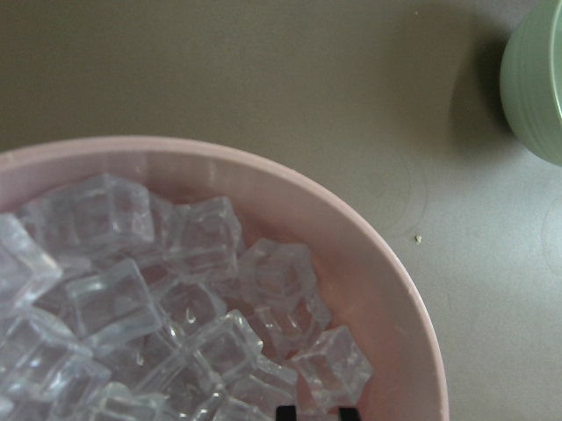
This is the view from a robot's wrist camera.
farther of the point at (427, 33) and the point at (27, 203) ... The point at (427, 33)
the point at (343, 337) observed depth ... 16.7 cm
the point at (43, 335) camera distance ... 12.6 cm
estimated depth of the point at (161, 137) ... 19.7 cm
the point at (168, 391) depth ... 15.5 cm
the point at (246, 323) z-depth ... 16.4 cm
